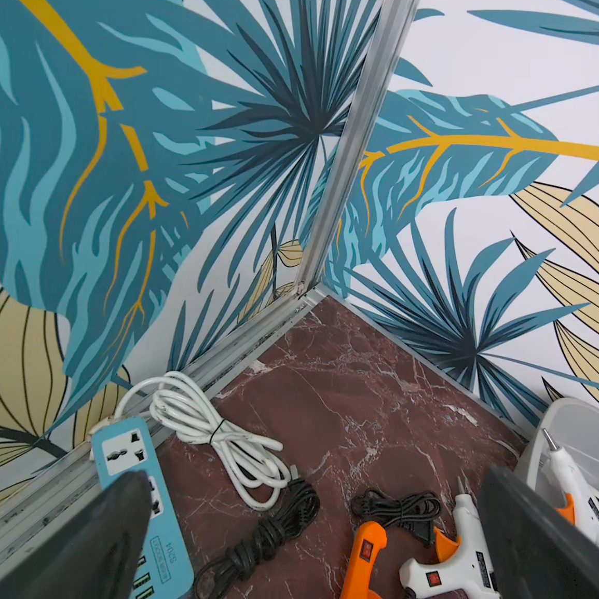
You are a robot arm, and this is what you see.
Input: If the robot visits the blue power strip @ (123, 444) first and then the white hot melt glue gun @ (462, 571), which way does it travel between them, right or left?
Output: right
Input: Which way in the image should the white hot melt glue gun @ (462, 571) be dragged so it ends up nearer the blue power strip @ (123, 444), right or left?
Output: left
